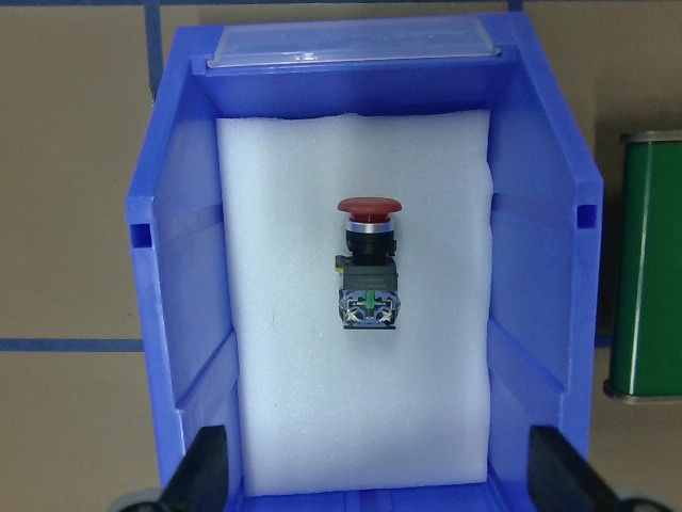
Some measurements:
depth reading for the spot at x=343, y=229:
12.6in
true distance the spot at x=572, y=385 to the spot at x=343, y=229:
6.3in
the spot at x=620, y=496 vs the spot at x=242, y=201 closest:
the spot at x=242, y=201
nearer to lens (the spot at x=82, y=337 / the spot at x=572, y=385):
the spot at x=572, y=385
